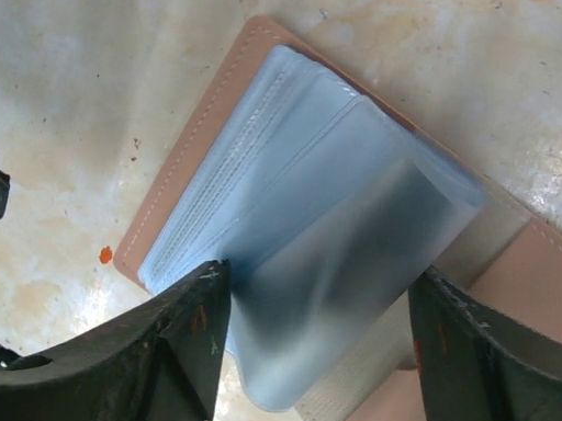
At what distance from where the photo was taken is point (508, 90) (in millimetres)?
130

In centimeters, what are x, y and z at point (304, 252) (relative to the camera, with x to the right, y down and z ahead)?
(0.7, 1.1, 12.9)

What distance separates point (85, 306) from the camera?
19.2 cm

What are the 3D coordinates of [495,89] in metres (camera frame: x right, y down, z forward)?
(0.062, -0.035, 0.131)

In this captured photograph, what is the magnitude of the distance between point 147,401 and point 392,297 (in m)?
0.07

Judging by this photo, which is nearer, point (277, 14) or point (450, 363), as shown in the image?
point (450, 363)

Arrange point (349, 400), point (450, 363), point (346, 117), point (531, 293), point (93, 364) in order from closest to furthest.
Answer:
point (93, 364) → point (450, 363) → point (346, 117) → point (531, 293) → point (349, 400)

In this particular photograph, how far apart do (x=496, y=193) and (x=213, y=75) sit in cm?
9.6

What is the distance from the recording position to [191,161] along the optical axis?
0.16 meters

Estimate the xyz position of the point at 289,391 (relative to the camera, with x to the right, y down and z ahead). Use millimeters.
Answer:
(3, 53, 141)

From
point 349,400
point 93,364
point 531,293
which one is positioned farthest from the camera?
point 349,400

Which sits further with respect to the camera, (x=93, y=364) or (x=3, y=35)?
(x=3, y=35)

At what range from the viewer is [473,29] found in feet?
0.42

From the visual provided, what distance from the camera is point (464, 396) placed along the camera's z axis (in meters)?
0.09

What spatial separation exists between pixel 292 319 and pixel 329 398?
5.7 centimetres

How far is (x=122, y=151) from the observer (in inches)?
6.69

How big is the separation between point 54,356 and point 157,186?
0.10 meters

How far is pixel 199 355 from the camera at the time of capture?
4.42 inches

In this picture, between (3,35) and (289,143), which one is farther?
(3,35)

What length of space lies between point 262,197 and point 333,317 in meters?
0.04

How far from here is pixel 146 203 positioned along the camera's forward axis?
172 millimetres

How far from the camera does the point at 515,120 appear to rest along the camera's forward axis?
131mm

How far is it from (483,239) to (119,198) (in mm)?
125
